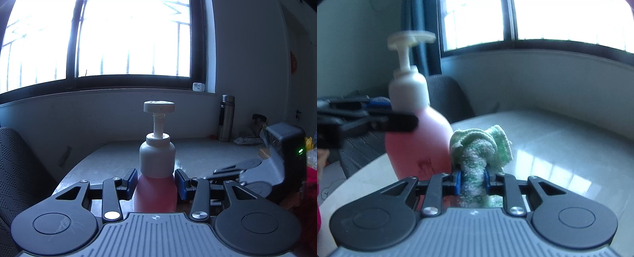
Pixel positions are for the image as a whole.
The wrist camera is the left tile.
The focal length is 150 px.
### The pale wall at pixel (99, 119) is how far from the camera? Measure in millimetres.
797 mm

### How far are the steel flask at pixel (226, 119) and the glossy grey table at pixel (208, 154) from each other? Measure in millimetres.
338 mm

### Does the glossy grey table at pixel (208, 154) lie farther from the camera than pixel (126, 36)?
no

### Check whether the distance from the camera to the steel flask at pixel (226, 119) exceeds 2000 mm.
no

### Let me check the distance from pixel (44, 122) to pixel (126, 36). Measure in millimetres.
785 mm

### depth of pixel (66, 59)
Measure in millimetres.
790 mm

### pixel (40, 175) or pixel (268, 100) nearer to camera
pixel (40, 175)

